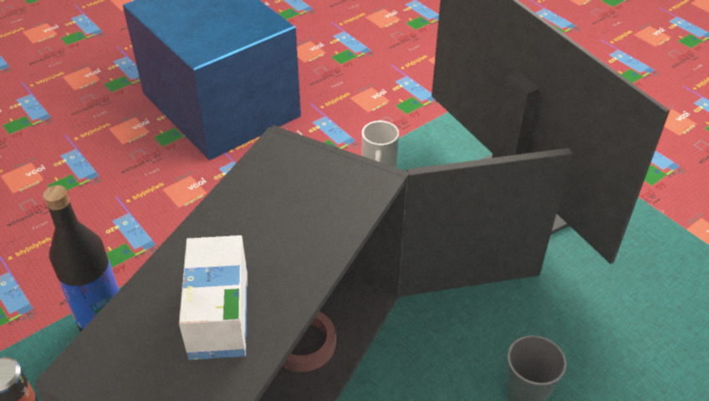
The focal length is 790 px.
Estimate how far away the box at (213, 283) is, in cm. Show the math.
Physical span ≈ 13.9 cm
Endpoints: (212, 358), (214, 238)
Apparent span = sqrt((214 - 212)^2 + (358 - 238)^2) = 120 px
Distance from the camera = focal length * physical span / apparent span = 790 * 13.9 / 120 = 91.5 cm
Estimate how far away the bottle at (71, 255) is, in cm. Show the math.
Physical span ≈ 7.3 cm
Endpoints: (52, 264), (102, 243)
Apparent span = sqrt((102 - 52)^2 + (264 - 243)^2) = 54 px
Distance from the camera = focal length * physical span / apparent span = 790 * 7.3 / 54 = 106.8 cm
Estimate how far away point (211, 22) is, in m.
2.484
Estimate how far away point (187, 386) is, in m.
0.868
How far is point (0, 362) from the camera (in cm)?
106.0
